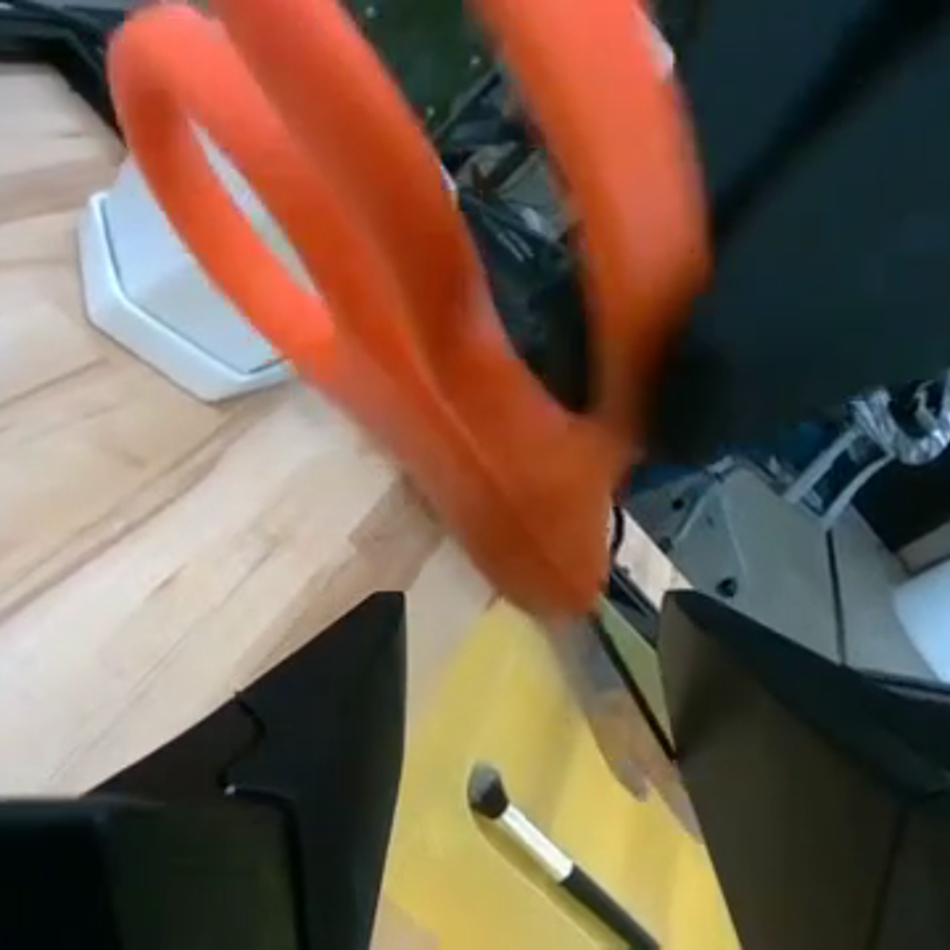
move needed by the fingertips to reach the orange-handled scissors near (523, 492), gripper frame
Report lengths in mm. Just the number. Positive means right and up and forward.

[-5, 31, -32]

